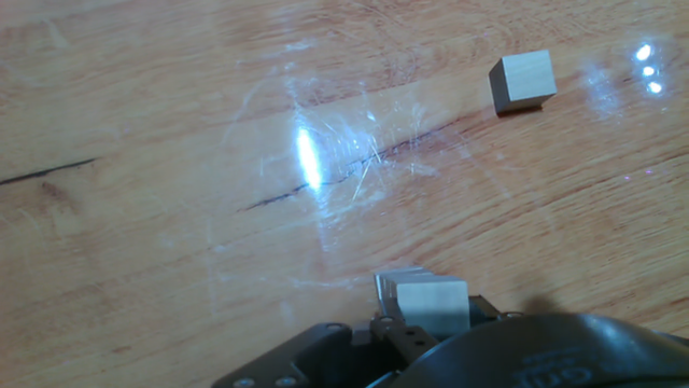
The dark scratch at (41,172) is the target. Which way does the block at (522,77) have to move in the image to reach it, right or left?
left
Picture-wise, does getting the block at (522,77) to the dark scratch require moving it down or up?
down
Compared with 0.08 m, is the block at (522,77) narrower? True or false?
True
